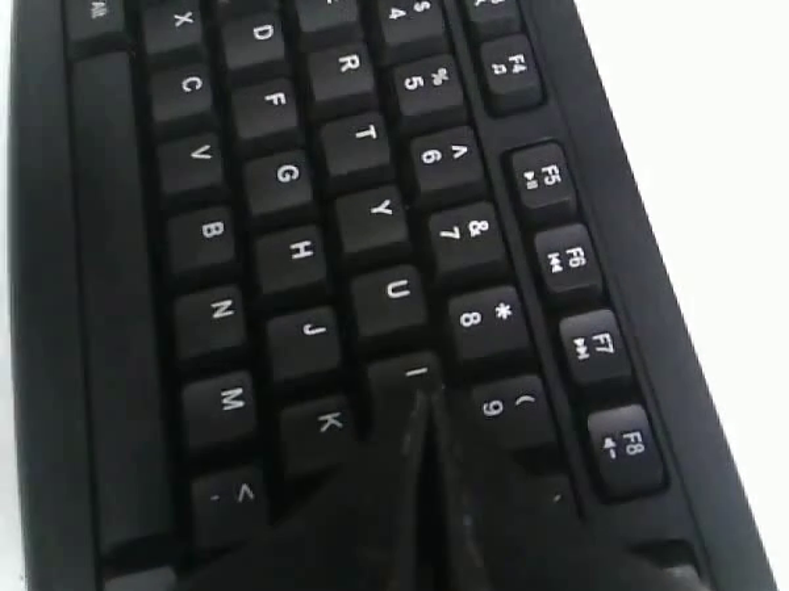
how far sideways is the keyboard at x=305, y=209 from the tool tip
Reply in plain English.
0.026 metres to the left to line up with the keyboard.
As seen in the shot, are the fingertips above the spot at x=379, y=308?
No.
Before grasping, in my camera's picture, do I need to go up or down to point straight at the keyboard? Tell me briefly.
Up, in its own frame.
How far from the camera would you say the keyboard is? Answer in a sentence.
It's 0.139 metres away.
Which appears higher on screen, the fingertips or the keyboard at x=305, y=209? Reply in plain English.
The keyboard at x=305, y=209 is higher in the frame.
